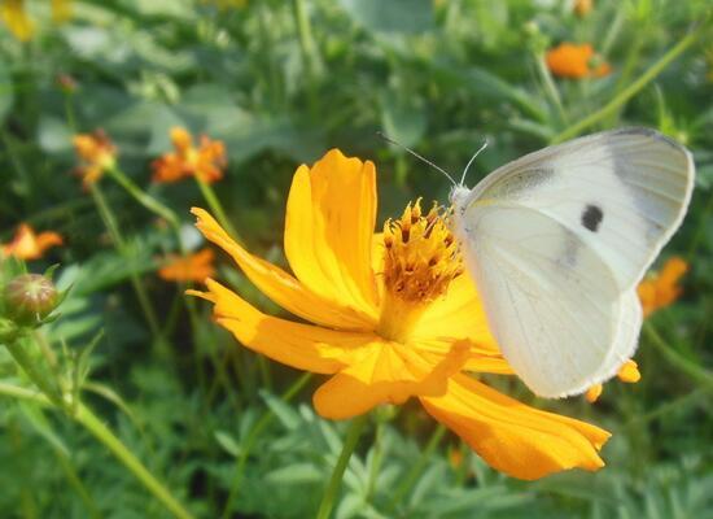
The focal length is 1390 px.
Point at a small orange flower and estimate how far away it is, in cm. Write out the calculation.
Location: (390, 321)
Opposite edges: (196, 212), (596, 469)
Apparent size = √((596 − 196)² + (469 − 212)²) = 475 px
Real size ≈ 5.6 cm
Distance from the camera = focal length × real size / apparent size = 1390 × 5.6 / 475 = 16.4 cm
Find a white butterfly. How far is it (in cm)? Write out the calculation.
Location: (572, 251)
Opposite edges: (520, 378), (626, 129)
Apparent size = √((626 − 520)² + (378 − 129)²) = 271 px
Real size ≈ 3.0 cm
Distance from the camera = focal length × real size / apparent size = 1390 × 3.0 / 271 = 15.4 cm
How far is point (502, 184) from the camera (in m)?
0.160
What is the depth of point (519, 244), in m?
0.164
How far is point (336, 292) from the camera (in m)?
0.166
